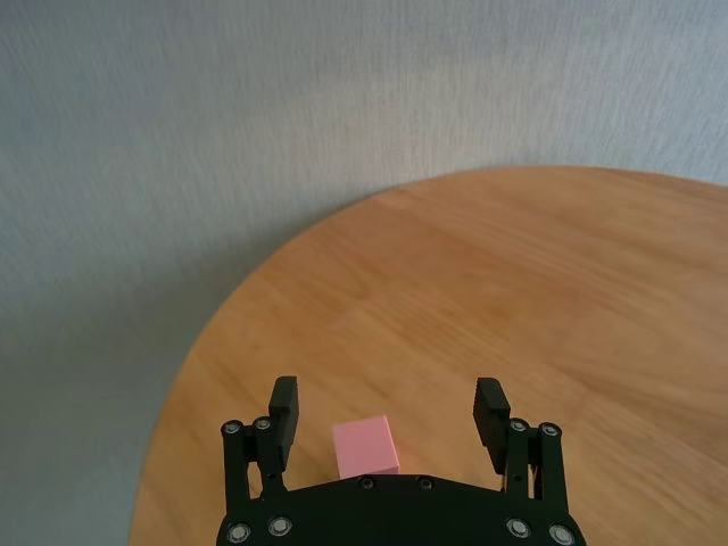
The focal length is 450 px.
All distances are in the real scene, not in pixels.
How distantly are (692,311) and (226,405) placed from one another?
33.2 cm

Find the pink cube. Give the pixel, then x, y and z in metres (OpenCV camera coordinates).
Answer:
(365,445), at (0.004, 0.086, 0.229)

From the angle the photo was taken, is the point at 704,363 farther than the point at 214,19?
No

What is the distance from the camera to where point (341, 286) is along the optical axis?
1.213 ft

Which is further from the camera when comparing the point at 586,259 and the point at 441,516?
the point at 586,259

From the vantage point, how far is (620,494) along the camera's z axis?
0.751ft

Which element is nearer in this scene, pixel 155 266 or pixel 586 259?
pixel 586 259

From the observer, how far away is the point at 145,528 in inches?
9.25

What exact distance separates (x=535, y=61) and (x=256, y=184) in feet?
0.994

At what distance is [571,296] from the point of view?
338 mm

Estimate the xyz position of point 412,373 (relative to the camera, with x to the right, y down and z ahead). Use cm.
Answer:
(3.6, 6.4, 29.7)

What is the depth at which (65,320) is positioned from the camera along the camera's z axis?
0.474 meters

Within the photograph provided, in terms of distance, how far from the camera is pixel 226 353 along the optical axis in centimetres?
32.5

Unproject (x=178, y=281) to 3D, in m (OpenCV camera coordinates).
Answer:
(-0.196, 0.004, 0.484)

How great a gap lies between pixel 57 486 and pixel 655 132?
36.70 inches

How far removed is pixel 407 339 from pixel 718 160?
0.571 meters

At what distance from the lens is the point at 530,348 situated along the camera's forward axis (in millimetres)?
305

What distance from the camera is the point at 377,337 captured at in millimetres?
325
